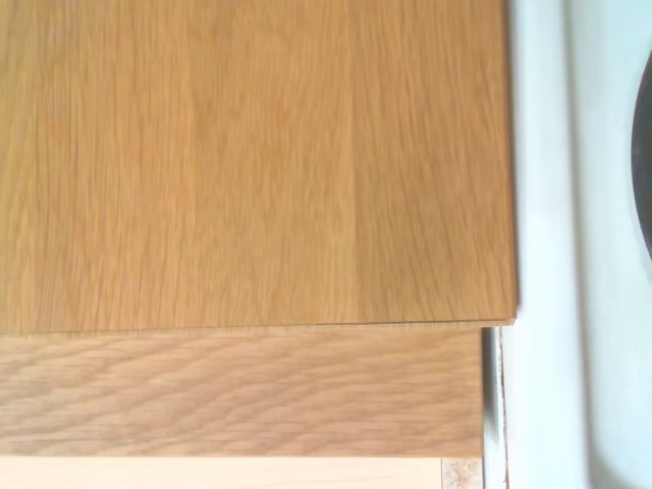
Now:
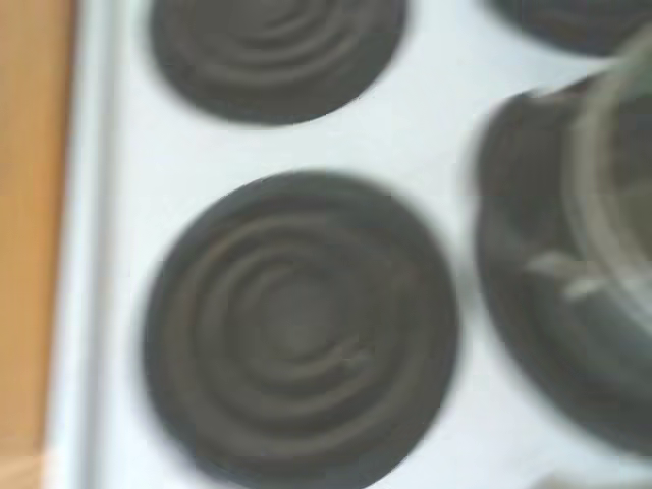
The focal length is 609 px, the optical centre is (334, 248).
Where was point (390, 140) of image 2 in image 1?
out of view
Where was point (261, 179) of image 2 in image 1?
out of view
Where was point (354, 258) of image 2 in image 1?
out of view
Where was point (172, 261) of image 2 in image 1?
out of view
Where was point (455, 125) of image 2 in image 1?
out of view
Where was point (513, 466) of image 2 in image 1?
out of view
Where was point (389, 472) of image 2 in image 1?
out of view
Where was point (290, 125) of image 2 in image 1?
out of view
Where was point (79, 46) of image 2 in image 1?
out of view
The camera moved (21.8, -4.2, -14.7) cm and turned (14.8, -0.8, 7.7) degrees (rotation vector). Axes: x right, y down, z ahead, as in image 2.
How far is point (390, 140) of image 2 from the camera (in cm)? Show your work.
Match in image 1: out of view, so can't triangulate
Depth by eye ≈ 40.0 cm
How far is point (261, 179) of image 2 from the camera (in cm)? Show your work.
Match in image 1: out of view, so can't triangulate
Depth by eye ≈ 39.0 cm
